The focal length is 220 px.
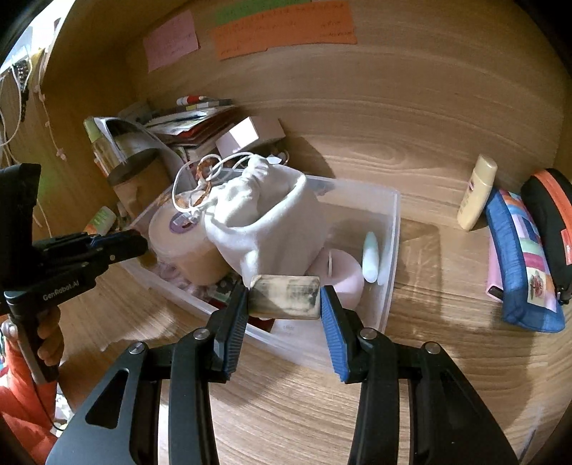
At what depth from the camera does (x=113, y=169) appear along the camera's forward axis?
0.857 feet

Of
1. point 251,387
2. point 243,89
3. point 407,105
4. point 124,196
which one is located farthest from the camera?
point 243,89

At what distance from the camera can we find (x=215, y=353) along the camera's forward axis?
0.07 m

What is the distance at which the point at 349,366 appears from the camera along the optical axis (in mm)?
64

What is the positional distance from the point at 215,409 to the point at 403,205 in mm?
326

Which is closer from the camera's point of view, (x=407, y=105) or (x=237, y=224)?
(x=237, y=224)

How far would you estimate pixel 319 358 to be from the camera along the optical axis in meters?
0.10

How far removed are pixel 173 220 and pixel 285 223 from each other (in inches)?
3.75

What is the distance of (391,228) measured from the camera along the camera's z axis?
0.525 feet

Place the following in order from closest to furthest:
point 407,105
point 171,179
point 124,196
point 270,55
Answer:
point 407,105
point 270,55
point 124,196
point 171,179

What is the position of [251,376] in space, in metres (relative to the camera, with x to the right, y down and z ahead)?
(-0.027, 0.117, 0.159)

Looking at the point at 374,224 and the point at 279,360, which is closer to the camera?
the point at 279,360

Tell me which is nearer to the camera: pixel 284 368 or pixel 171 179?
pixel 284 368

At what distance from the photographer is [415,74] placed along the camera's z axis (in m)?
0.17

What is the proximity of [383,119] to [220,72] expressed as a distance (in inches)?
9.92

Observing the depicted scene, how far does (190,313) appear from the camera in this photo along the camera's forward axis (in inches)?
8.19

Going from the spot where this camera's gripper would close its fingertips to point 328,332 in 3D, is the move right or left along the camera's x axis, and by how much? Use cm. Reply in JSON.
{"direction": "right", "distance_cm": 2.0}

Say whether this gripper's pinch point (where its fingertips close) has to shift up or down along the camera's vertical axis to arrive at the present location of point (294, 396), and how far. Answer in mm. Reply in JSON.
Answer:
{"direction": "down", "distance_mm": 89}

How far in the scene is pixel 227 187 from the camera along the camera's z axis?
138 millimetres

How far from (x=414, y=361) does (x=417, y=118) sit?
27.0cm

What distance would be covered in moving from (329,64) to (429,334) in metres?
0.32

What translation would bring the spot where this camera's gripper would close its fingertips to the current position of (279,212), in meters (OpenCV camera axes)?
(-0.003, -0.052, 0.010)

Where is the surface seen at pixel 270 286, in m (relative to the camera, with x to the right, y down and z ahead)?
(-0.007, 0.027, 0.119)

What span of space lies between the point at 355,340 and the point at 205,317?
16.1 cm

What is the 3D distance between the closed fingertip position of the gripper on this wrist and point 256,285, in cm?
2.1

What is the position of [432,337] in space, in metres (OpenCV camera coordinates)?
(0.136, 0.091, 0.151)

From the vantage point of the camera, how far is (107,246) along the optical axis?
0.14 m
